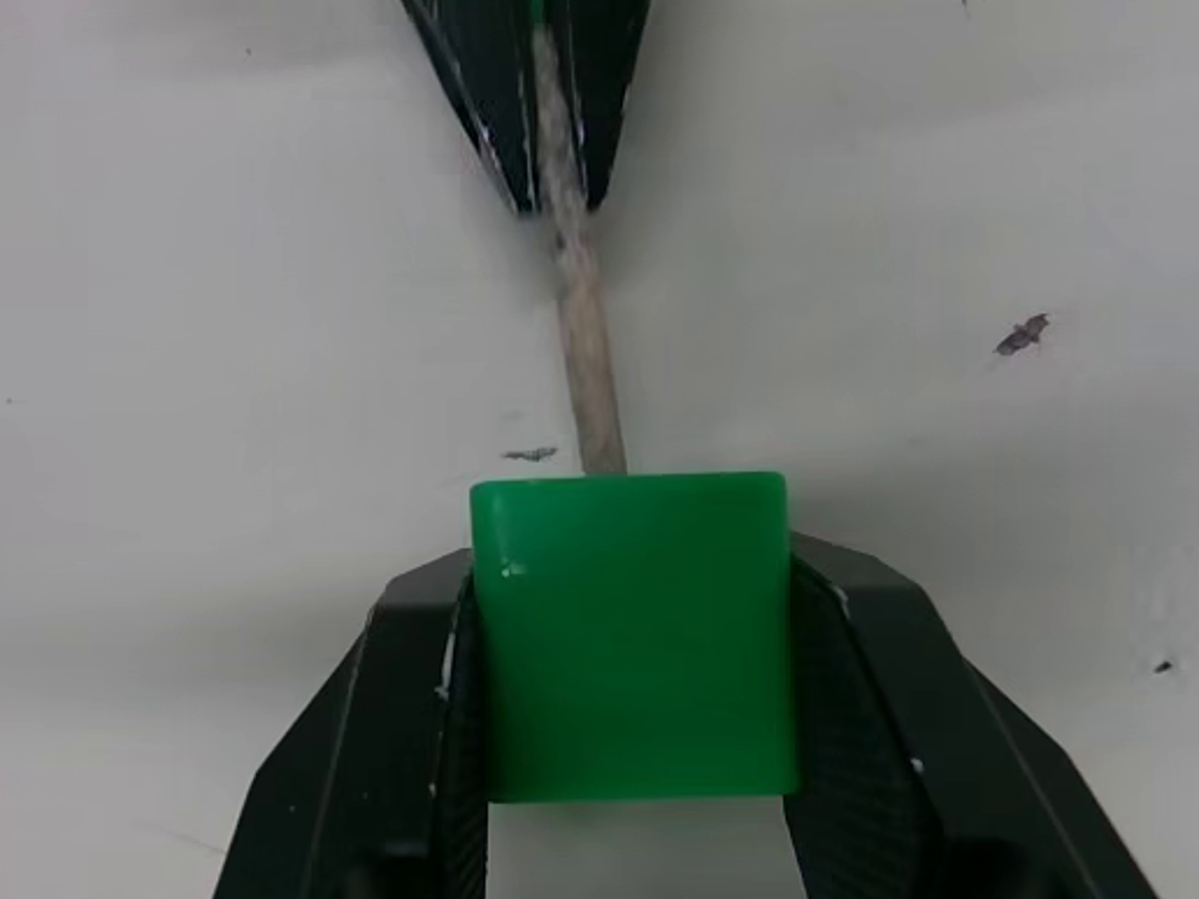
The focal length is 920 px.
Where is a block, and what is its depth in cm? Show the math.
Location: (633, 630)
Edges: (629, 476), (640, 799)
Size in pixels = sqrt((640 - 629)^2 + (799 - 476)^2) = 323 px
True size ≈ 2.8 cm
Distance from the camera = focal length * true size / size in pixels = 920 * 2.8 / 323 = 8.0 cm
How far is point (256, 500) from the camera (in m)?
0.112
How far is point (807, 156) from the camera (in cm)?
11.5
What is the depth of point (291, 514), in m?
0.111
